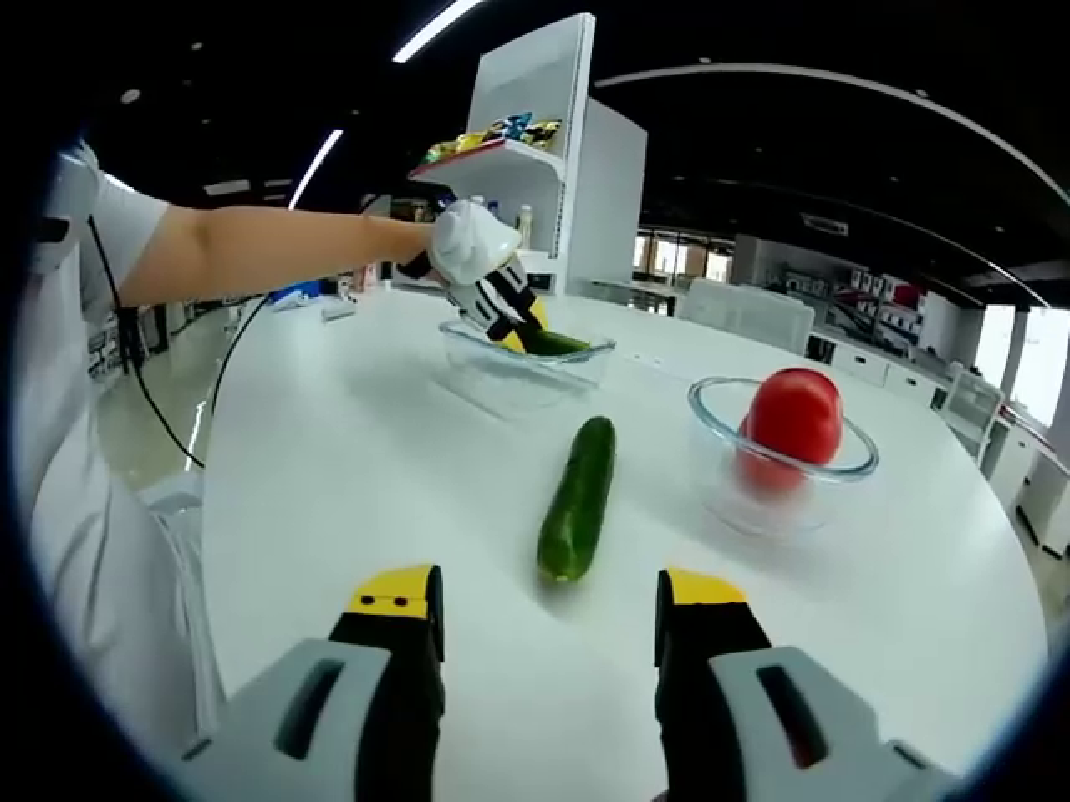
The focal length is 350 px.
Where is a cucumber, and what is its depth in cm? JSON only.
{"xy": [570, 533], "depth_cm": 16.4}
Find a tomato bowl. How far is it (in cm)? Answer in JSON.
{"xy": [789, 488], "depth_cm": 21.3}
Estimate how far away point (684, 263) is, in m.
5.233
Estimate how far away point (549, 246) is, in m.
1.215
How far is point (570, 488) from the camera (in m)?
0.198
